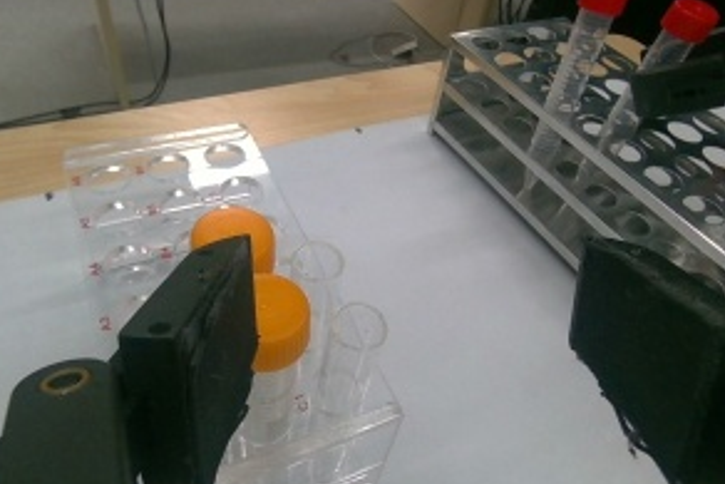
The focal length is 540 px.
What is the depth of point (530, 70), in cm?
31.6
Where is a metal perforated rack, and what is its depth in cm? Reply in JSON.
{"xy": [693, 194], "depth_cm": 25.2}
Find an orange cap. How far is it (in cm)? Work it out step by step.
Pixel: (281, 301)
Edges: (281, 276), (281, 368)
Apparent size = 368 − 276 = 92 px
Real size ≈ 2.1 cm
Depth = focal length × real size ÷ apparent size = 540 × 2.1 ÷ 92 = 12.3 cm
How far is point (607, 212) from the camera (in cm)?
28.1
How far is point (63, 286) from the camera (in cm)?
26.4
